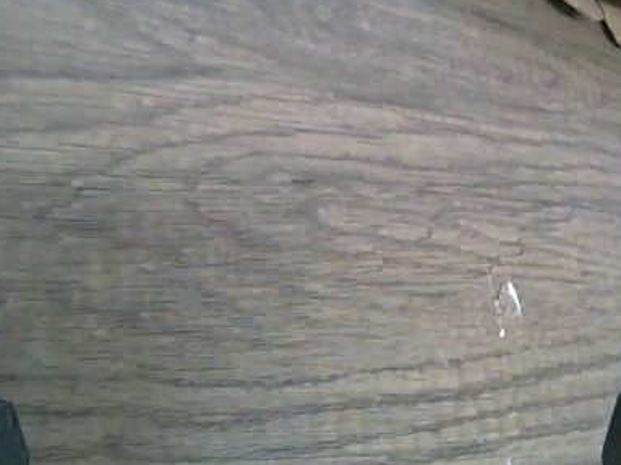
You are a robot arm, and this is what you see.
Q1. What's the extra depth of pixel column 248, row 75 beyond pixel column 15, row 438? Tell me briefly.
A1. 5.1 in behind.

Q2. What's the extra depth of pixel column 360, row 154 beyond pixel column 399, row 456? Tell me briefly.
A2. 1.5 in behind.

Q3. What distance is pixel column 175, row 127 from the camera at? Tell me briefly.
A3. 8.0 in or so.

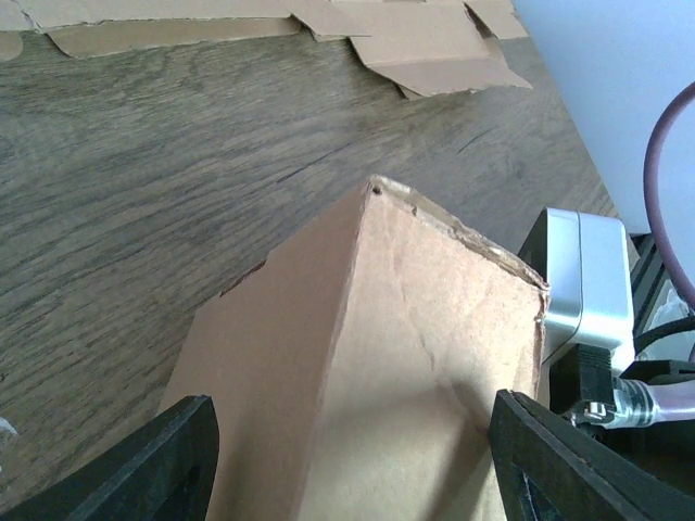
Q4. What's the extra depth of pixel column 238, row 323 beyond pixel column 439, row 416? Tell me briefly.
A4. 2.0 in behind.

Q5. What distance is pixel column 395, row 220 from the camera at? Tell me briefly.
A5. 3.6 in or so.

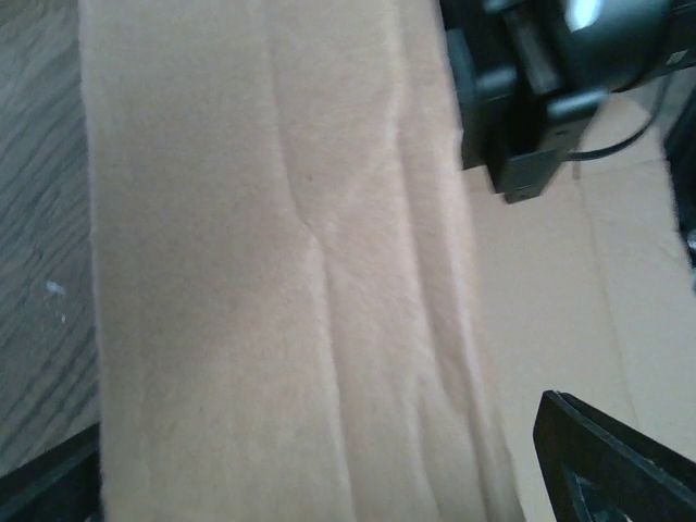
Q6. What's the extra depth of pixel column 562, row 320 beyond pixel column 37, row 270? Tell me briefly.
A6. 1.6 in behind.

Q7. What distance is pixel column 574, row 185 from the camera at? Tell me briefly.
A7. 11.6 in or so.

